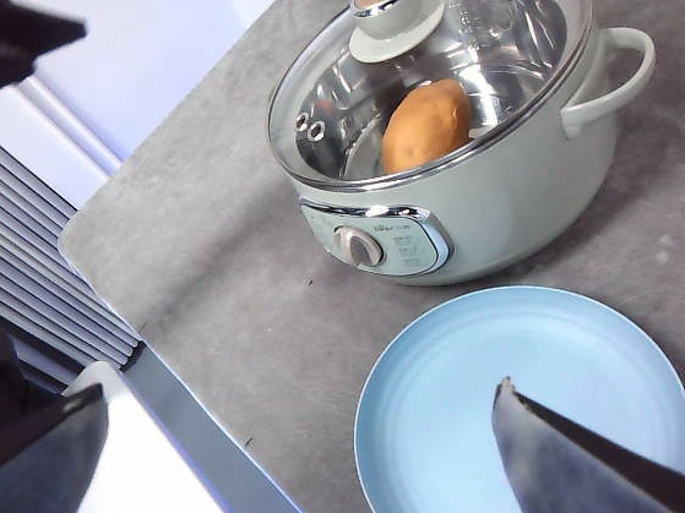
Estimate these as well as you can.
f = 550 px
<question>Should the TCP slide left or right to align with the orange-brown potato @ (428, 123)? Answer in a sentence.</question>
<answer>Relative to the end effector, the orange-brown potato @ (428, 123) falls on the right.</answer>
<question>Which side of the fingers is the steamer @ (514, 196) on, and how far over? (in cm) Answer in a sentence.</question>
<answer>In the left-right direction, the steamer @ (514, 196) is displaced from the claw by 13.6 centimeters right.</answer>
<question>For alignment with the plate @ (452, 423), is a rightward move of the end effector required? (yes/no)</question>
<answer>yes</answer>
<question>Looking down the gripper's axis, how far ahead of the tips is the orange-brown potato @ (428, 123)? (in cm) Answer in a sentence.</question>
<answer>The forward distance from the fingertips along the approach axis to the orange-brown potato @ (428, 123) is 31.0 centimeters.</answer>
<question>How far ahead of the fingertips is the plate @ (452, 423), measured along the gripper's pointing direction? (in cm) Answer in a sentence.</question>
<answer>The remaining forward travel before the fingers are even with the plate @ (452, 423) is 20.6 centimeters.</answer>
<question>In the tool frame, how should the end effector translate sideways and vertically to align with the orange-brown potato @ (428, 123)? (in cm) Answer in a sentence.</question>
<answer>Aligning the claw with the orange-brown potato @ (428, 123) in the gripper's frame takes 9.3 centimeters right and 4.1 centimeters up.</answer>
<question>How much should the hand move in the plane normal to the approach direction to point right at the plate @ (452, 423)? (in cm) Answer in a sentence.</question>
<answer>To center the plate @ (452, 423) on the tool axis, the gripper moves 10.4 centimeters right and 14.9 centimeters down.</answer>
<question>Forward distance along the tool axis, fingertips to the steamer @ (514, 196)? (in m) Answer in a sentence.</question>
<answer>Ignoring sideways offset, the steamer @ (514, 196) is ahead of the fingertips along the approach axis by 0.238 meters.</answer>
